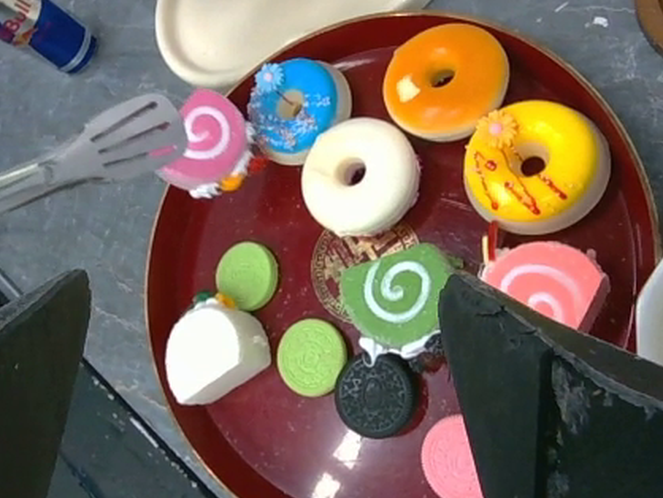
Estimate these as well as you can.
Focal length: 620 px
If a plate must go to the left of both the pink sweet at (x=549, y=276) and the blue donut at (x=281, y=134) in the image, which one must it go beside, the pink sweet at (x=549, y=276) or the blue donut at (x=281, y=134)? The blue donut
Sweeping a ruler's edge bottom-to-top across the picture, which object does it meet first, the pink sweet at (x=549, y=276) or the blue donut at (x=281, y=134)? The pink sweet
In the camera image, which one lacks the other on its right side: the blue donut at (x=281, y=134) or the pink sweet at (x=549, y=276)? The pink sweet
